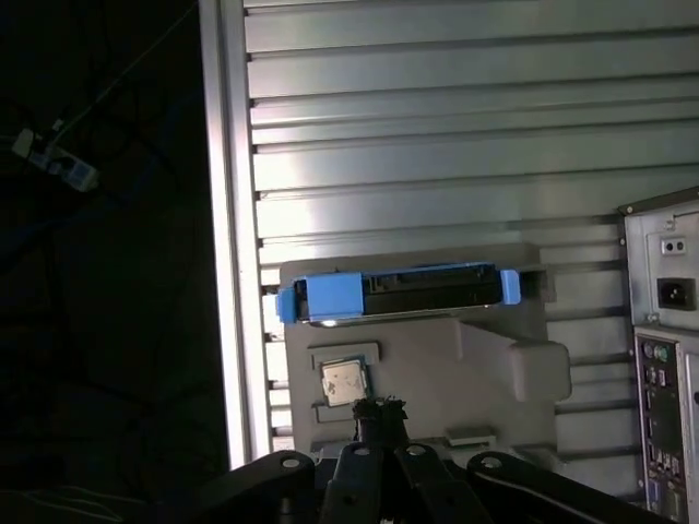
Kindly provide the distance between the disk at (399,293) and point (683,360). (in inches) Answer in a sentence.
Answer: The actual distance between the disk at (399,293) and point (683,360) is close to 9.5 inches.
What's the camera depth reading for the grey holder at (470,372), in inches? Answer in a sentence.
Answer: The range from the camera to the grey holder at (470,372) is 14.0 inches.
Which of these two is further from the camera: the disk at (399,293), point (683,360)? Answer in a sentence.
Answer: Between the disk at (399,293) and point (683,360), the greater distance from the camera belongs to point (683,360).
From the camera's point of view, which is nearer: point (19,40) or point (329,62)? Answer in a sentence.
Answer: Of point (19,40) and point (329,62), the shallower in depth is point (329,62).
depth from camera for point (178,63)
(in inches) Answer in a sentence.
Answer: The distance from the camera to point (178,63) is 47.2 inches.
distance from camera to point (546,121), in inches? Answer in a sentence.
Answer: Point (546,121) lies at roughly 14.5 inches from the camera.
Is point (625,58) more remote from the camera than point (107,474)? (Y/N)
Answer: N
